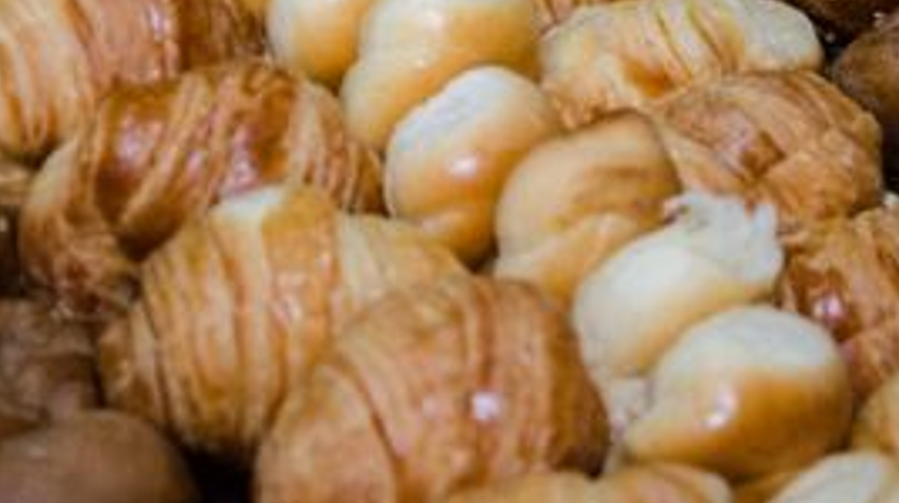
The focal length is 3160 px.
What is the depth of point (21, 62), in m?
0.805
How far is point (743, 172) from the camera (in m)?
0.803
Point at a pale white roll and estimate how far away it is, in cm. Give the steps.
Pixel: (746, 397)
Opposite edges: (625, 430), (847, 373)
Size in pixels = √((847 - 625)² + (430 - 373)²) = 229 px
True size ≈ 5.3 cm
Depth = focal length · true size / size in pixels = 3160 · 5.3 / 229 = 73.1 cm
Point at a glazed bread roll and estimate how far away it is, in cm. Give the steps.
Pixel: (179, 172)
Opposite edges: (21, 243), (340, 105)
Size in pixels = √((340 - 21)² + (243 - 105)²) = 348 px
True size ≈ 8.7 cm
Depth = focal length · true size / size in pixels = 3160 · 8.7 / 348 = 79.0 cm
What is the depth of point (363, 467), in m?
0.718
